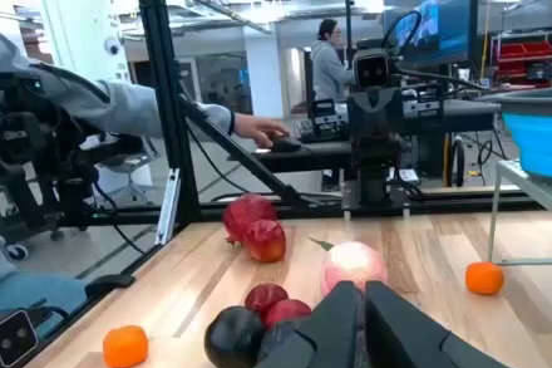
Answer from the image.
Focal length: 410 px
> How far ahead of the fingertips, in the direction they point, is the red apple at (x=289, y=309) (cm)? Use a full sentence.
Along the gripper's pointing direction, the red apple at (x=289, y=309) lies ahead of the fingertips by 23.4 centimeters.
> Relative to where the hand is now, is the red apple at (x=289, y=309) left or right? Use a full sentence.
To reach the red apple at (x=289, y=309), the hand has to go left.
